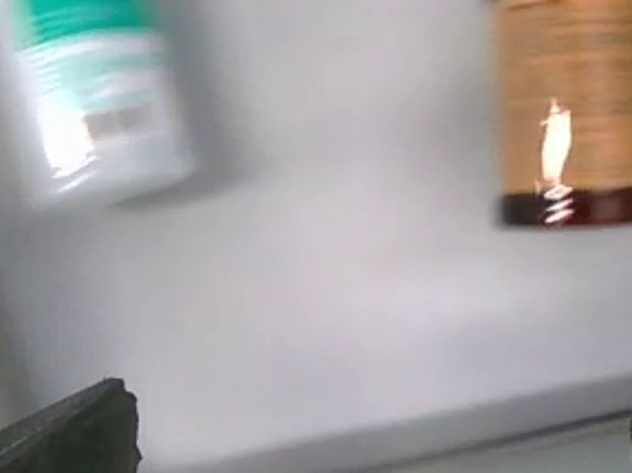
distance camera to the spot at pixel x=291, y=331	11 in
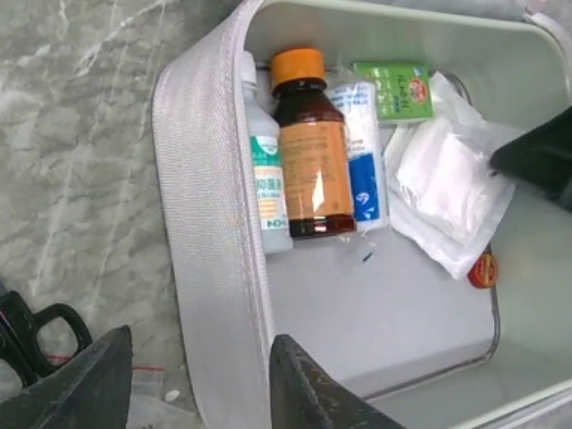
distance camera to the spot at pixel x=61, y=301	11 in
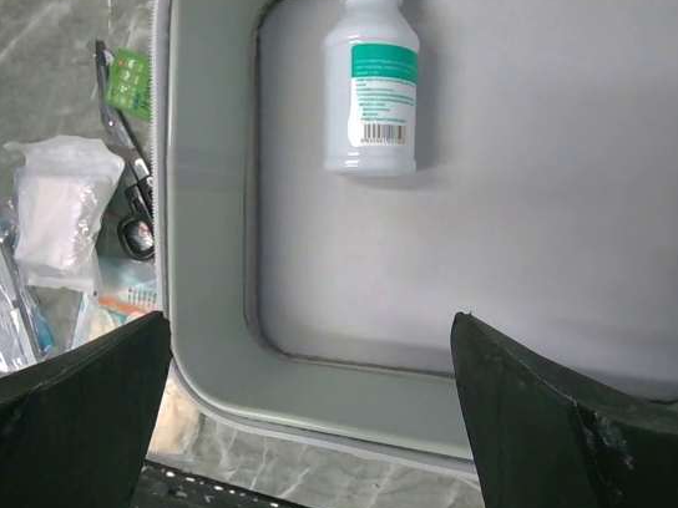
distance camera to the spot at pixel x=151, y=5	12 in
